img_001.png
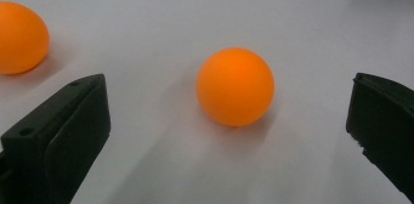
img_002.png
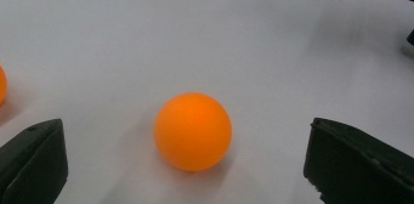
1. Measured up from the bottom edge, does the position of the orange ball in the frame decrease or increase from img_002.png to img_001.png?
increase
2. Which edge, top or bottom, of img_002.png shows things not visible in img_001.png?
top
